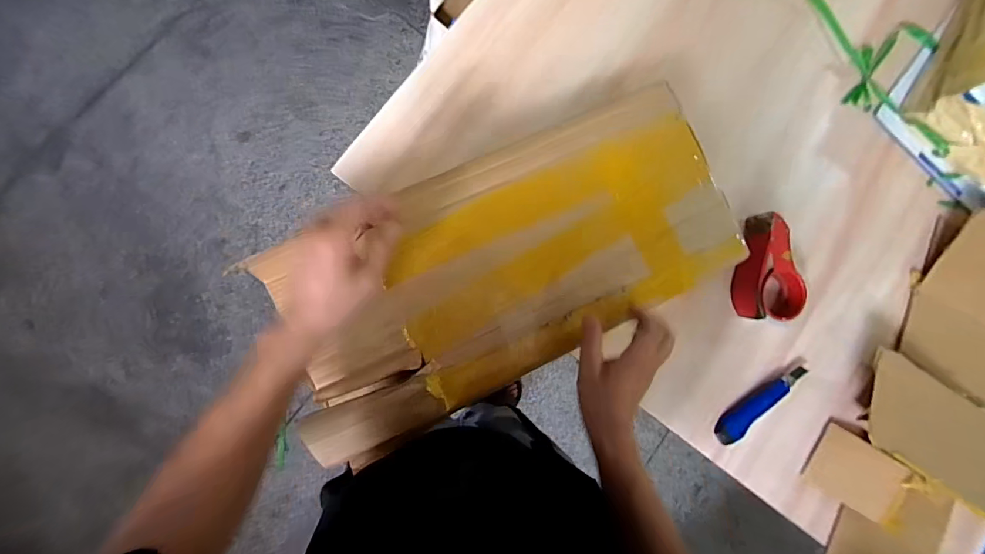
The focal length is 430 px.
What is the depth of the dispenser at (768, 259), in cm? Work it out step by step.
Edge pixels: (774, 211), (774, 319)
True size ≈ 16.2 cm
Size in pixels = 319 − 211 = 108 px
Distance from the camera = focal length × true size ÷ size in pixels = 430 × 16.2 ÷ 108 = 64.5 cm
